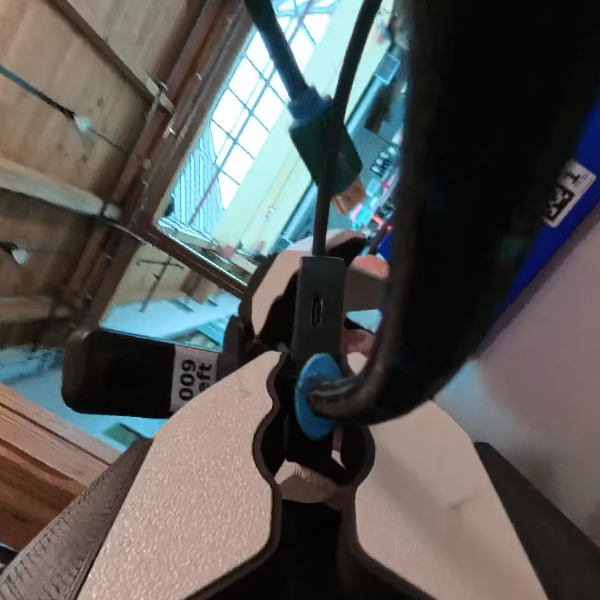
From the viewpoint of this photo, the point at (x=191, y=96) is 216.4 in away.
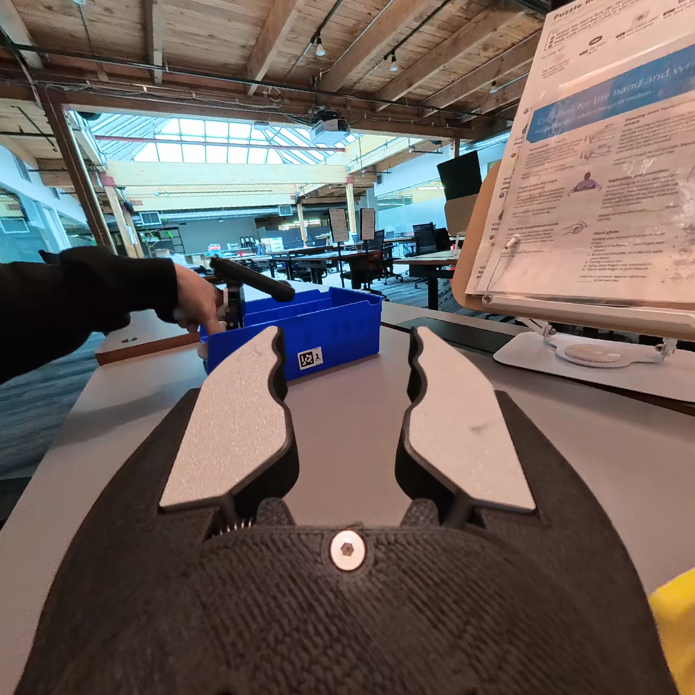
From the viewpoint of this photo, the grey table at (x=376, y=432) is 12.5 in away.
